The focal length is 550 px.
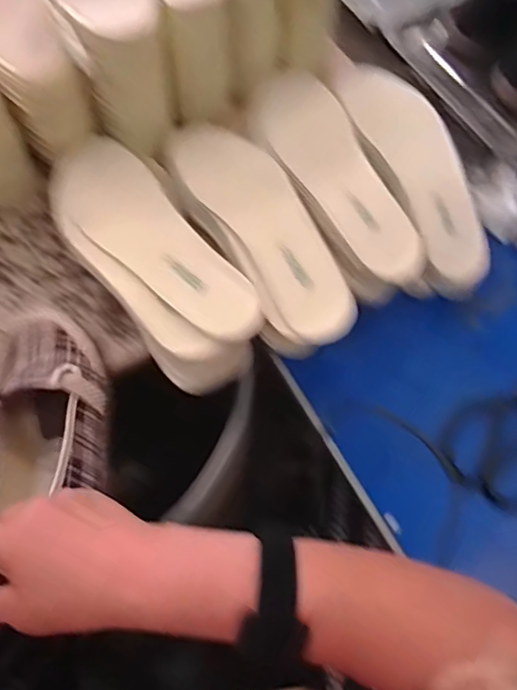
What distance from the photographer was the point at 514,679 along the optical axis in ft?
0.797

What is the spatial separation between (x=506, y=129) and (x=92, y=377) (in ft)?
1.775

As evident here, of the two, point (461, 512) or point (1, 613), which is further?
point (461, 512)

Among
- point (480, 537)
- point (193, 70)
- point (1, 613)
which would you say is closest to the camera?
point (1, 613)

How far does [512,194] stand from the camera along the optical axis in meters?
0.598

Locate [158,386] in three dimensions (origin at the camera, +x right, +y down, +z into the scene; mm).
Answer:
(-161, 66, 880)

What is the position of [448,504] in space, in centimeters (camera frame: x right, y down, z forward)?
(17.7, 14.9, 50.7)

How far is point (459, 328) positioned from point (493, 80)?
29.2 cm

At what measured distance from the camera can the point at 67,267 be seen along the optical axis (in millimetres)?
564

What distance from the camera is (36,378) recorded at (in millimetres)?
421

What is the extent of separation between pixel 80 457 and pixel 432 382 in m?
0.342

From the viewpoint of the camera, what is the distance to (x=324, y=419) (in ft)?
1.739

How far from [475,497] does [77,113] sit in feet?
1.725

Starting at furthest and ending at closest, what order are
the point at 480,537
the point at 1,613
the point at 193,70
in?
the point at 193,70, the point at 480,537, the point at 1,613

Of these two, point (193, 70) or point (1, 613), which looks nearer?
point (1, 613)

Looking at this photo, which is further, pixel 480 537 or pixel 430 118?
pixel 430 118

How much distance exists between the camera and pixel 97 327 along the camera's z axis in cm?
53.1

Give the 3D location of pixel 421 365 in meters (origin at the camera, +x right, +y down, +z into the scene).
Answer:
(0.165, 0.021, 0.551)

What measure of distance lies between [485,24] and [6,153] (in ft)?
1.759

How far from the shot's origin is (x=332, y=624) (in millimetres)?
276

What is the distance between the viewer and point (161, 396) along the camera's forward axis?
0.884 m

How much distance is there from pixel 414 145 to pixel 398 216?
3.99 inches

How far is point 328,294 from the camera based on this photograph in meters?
0.486
